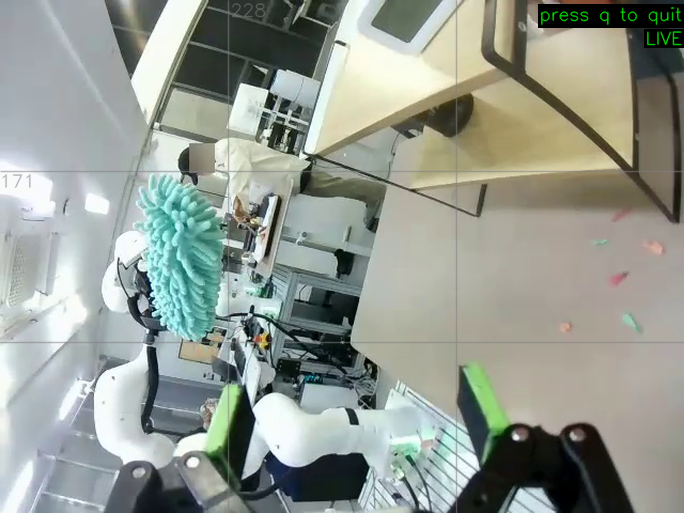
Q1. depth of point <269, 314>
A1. around 91.1 inches

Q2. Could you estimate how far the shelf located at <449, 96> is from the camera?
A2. around 11.0 inches

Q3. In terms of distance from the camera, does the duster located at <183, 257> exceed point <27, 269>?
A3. nope

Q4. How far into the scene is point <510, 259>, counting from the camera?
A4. around 23.9 inches

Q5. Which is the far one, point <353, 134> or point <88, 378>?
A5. point <88, 378>

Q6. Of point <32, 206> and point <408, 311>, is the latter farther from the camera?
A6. nope

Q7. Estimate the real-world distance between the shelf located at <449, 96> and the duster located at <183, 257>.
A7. around 11.9 inches

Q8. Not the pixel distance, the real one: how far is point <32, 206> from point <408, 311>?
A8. around 109.4 inches

